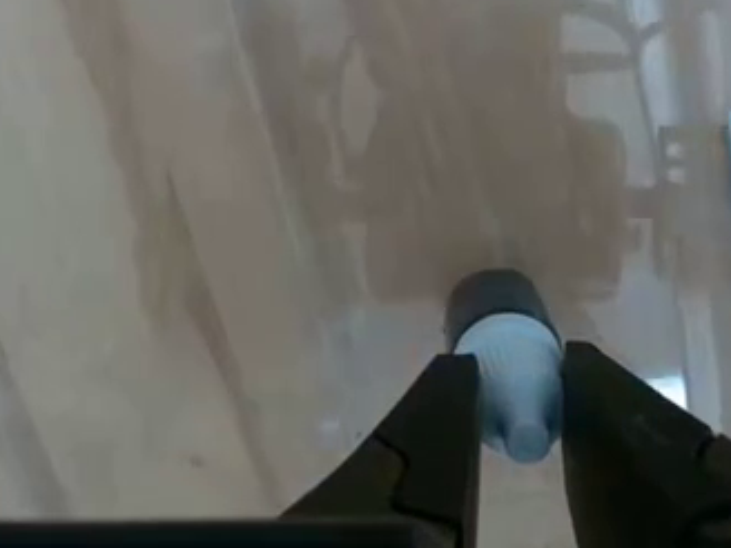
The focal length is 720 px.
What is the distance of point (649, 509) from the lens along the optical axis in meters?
0.065

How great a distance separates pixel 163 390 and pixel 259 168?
5.4 centimetres

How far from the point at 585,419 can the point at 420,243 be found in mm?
66

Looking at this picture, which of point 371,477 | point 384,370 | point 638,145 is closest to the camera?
point 371,477

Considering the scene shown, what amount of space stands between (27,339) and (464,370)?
0.109m

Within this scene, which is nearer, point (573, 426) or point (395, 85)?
point (573, 426)

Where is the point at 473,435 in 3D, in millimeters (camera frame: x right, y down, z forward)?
(12, 17, 75)

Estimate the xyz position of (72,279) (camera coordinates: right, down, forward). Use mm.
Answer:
(-60, 1, 156)

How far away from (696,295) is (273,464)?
0.098m

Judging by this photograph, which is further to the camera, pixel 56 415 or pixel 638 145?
pixel 56 415

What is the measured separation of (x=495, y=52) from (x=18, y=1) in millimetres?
90

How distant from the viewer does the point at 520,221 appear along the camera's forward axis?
13.9 centimetres

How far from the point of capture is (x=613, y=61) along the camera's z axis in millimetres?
128

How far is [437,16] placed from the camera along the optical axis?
130mm

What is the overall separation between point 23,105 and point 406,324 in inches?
3.40

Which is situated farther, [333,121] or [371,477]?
[333,121]

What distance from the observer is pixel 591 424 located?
0.264ft

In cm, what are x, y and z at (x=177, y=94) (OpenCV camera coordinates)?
(-3.6, -3.5, 14.1)

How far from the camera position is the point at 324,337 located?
0.152 metres

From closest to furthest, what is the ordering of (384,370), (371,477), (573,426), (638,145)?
(371,477) < (573,426) < (638,145) < (384,370)

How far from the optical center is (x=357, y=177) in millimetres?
141

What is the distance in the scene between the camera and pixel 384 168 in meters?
0.140

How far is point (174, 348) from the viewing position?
0.517ft
